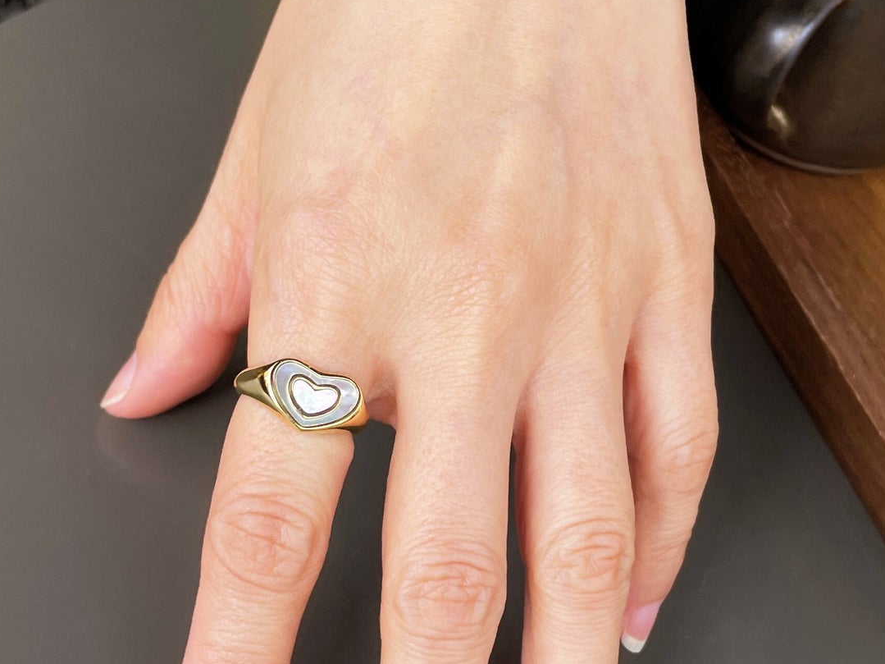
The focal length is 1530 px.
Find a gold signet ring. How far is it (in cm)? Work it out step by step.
Location: (305, 395)
Opposite edges: (237, 375), (366, 414)
Span in pixels = sqrt((366 - 237)^2 + (414 - 375)^2) = 135 px
Real span ≈ 2.1 cm
Depth = focal length * real span / span in pixels = 1530 * 2.1 / 135 = 23.8 cm
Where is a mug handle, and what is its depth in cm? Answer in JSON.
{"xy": [781, 43], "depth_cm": 28.5}
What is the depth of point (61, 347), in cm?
28.7
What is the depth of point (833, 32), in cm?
28.3
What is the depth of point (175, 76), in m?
0.34
